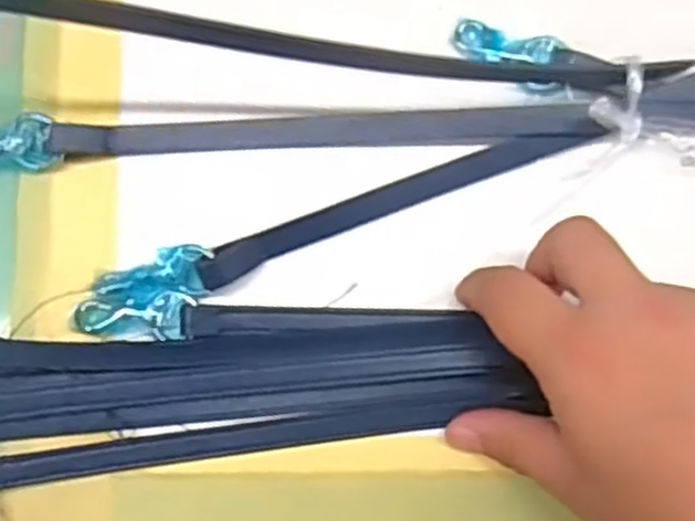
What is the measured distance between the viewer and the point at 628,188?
33.9 centimetres

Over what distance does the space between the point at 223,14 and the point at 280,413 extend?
175 mm

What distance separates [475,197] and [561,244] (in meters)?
0.060

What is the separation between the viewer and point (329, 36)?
0.369m

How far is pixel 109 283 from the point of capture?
340mm

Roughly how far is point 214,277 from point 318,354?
5.2 cm

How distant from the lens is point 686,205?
34.0 centimetres

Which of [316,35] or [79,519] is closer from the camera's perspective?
[79,519]

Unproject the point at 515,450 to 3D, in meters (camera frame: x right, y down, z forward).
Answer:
(0.064, 0.072, 0.299)

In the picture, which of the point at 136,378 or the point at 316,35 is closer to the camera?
the point at 136,378

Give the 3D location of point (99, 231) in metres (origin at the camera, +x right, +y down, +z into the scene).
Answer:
(-0.101, -0.011, 0.353)

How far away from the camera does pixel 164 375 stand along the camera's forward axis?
332 mm

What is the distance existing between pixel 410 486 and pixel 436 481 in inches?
0.44

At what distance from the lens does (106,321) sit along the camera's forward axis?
34.0 centimetres

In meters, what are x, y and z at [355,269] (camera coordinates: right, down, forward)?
(0.004, 0.004, 0.344)

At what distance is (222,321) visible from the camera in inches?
13.18

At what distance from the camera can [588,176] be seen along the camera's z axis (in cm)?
34.1

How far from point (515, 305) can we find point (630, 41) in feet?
0.460

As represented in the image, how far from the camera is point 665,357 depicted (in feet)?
0.815

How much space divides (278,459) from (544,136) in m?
0.176
